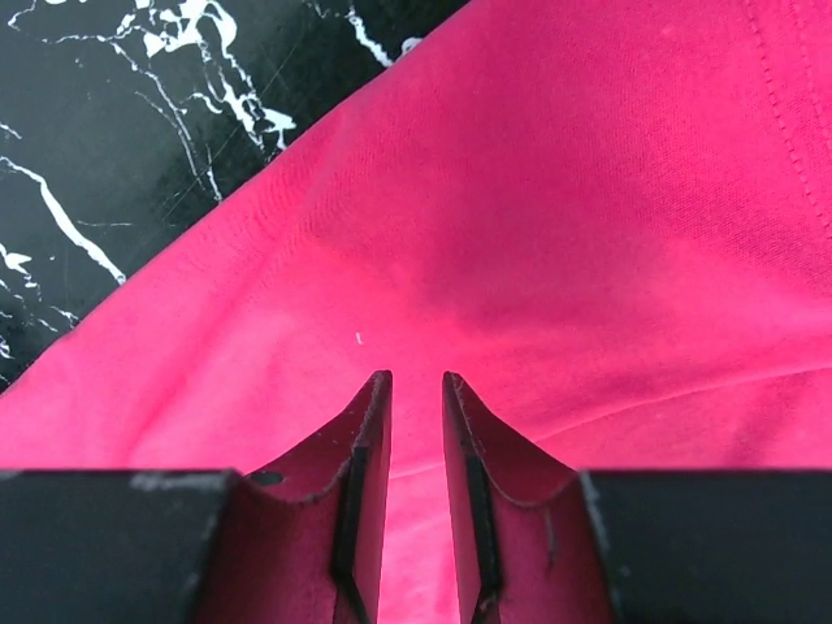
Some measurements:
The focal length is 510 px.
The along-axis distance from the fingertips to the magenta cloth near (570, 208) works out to 3.2cm.
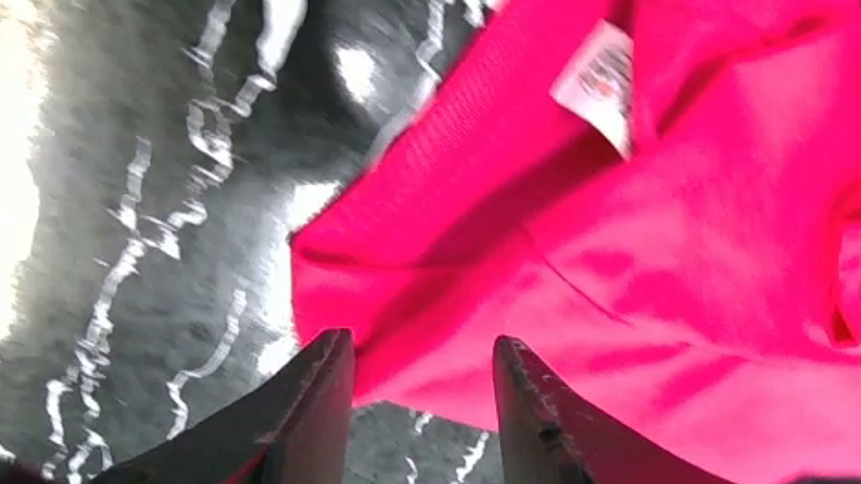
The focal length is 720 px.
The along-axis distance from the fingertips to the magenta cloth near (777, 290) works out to 7.2cm.
